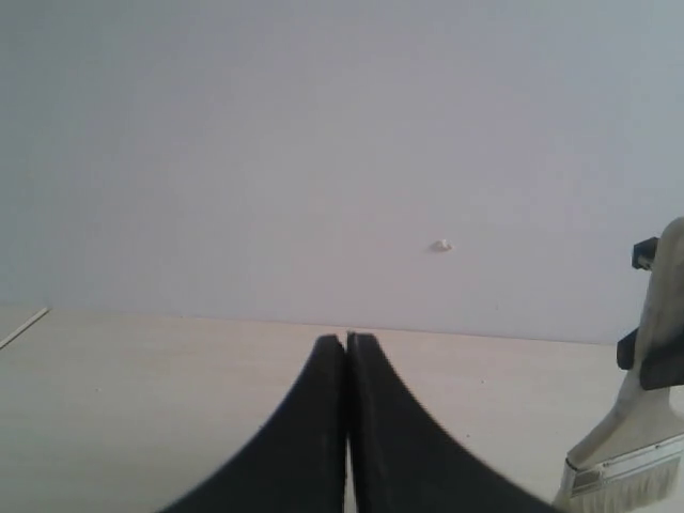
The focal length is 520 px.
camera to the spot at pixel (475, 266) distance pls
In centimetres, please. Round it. 66
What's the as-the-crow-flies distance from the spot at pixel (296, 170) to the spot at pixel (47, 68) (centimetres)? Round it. 29
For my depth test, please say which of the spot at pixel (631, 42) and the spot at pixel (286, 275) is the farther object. spot at pixel (286, 275)
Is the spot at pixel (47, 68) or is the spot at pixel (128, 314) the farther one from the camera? spot at pixel (128, 314)
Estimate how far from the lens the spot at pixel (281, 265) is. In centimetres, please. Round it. 66
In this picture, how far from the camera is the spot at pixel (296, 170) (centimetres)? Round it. 61
